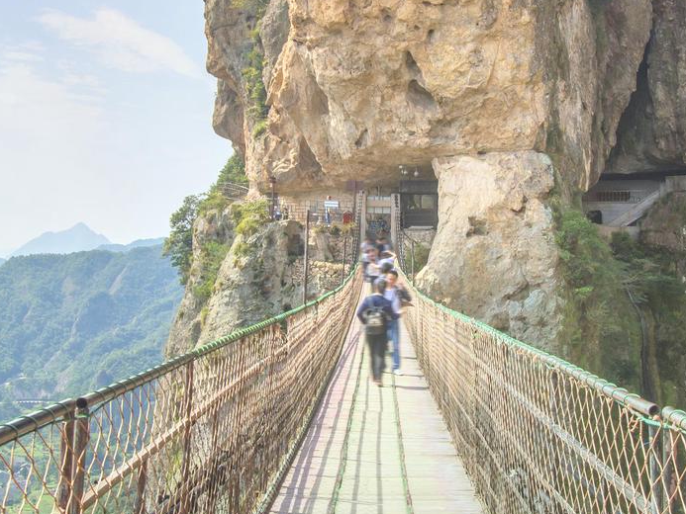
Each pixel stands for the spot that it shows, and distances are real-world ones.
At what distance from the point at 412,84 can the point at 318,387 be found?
37.1ft

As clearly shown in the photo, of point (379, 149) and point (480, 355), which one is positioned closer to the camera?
point (480, 355)

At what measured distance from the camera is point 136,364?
76774 millimetres

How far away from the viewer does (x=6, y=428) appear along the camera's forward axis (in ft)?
7.53

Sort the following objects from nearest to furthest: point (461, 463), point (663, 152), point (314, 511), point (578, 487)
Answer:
point (578, 487) → point (314, 511) → point (461, 463) → point (663, 152)

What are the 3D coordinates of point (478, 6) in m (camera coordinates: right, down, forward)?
(3.00, -5.53, 17.77)

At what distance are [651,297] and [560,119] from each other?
645 cm

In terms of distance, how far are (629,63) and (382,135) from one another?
873cm

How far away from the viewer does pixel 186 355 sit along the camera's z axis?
3.78 m

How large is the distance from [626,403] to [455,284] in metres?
15.2

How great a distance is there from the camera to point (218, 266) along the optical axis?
2703cm

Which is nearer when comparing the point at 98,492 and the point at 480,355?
the point at 98,492

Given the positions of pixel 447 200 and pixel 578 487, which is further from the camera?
pixel 447 200

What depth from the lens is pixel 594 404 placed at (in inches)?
136

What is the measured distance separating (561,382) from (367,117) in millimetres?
16593

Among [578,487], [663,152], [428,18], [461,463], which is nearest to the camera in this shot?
[578,487]

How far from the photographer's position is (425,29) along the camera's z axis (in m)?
18.4

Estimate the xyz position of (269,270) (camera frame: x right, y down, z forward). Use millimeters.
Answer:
(-2105, 358, 24382)

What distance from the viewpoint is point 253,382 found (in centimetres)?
544

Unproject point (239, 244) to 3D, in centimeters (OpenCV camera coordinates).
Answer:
(-306, -41, 2484)

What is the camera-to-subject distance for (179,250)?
3307 cm

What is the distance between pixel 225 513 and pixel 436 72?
15.1m

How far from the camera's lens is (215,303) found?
79.3 ft
